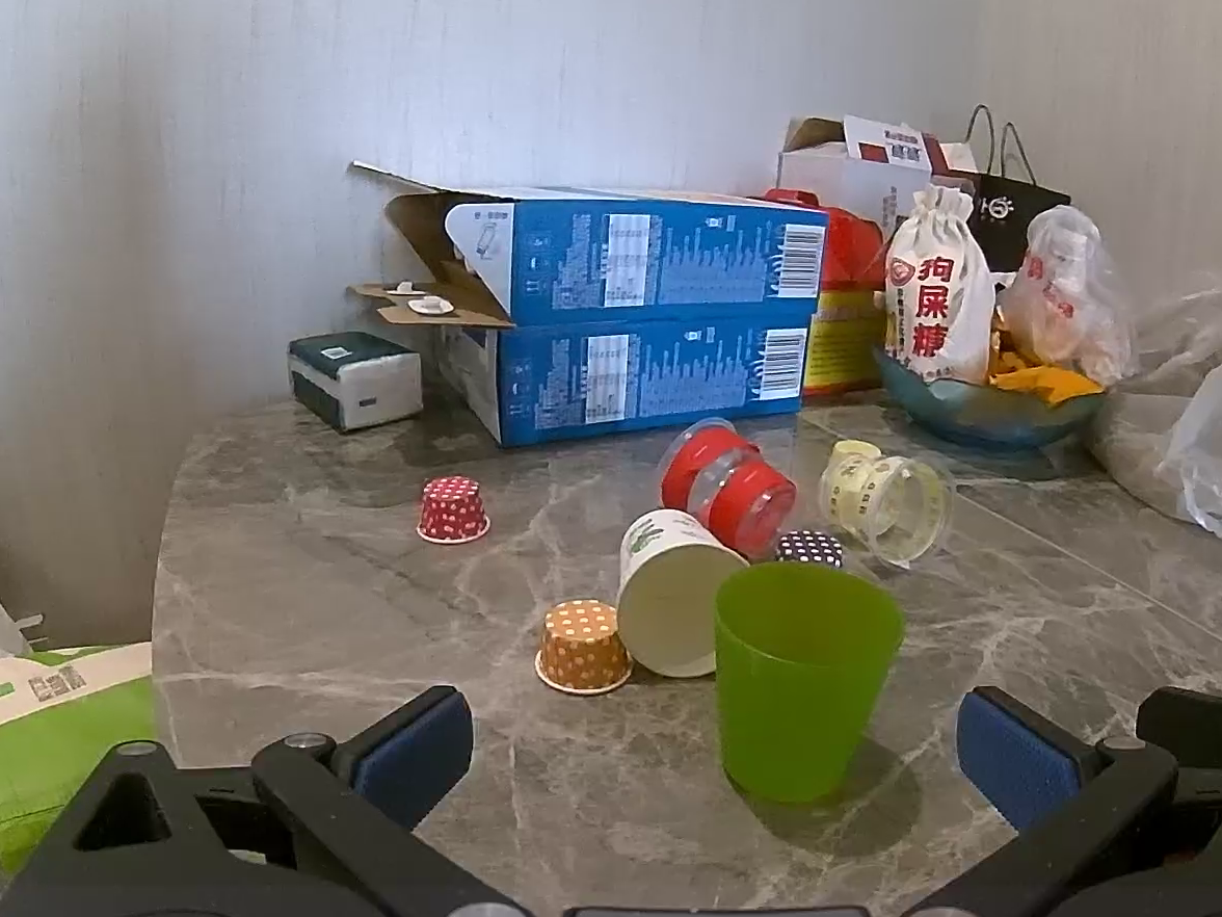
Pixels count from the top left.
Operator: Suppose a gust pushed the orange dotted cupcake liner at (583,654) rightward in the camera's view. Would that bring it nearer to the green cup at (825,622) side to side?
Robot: yes
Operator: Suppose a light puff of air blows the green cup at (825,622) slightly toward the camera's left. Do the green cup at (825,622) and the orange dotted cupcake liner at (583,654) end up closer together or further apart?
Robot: closer together
